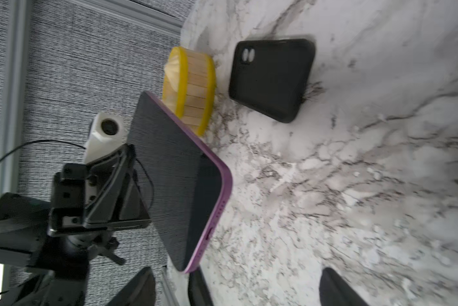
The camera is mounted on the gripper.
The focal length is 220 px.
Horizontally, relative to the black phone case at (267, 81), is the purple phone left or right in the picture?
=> Left
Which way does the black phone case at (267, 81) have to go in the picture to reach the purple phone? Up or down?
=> Down
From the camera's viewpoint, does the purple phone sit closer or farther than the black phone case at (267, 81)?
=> Closer
